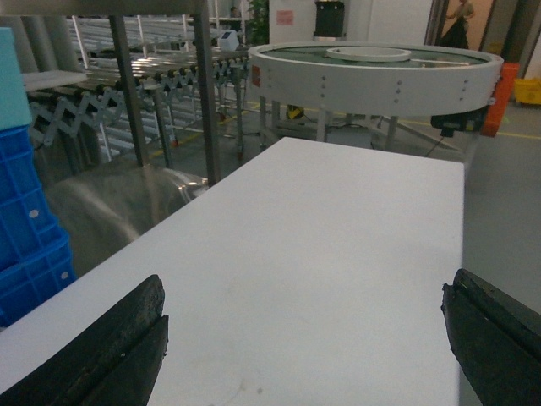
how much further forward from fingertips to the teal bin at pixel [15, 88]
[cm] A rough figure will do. Approximately 33cm.
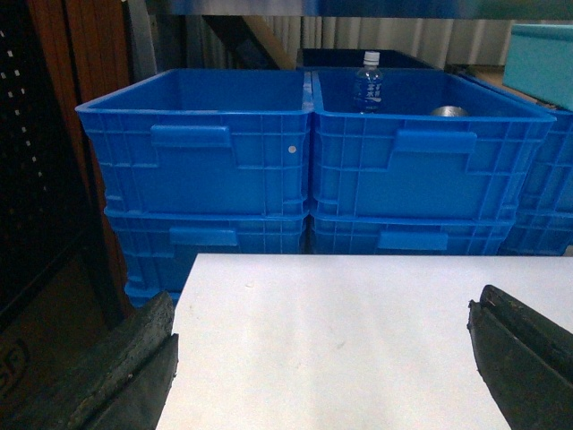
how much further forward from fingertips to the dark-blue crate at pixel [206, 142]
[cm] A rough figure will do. Approximately 38cm.
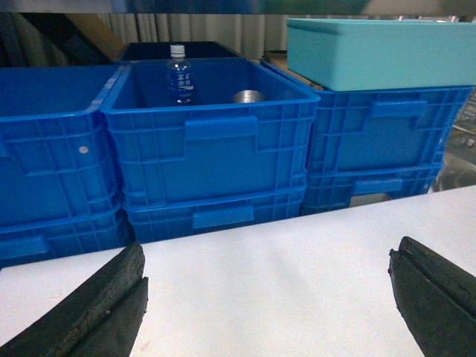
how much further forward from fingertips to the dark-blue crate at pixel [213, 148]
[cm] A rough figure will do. Approximately 34cm.
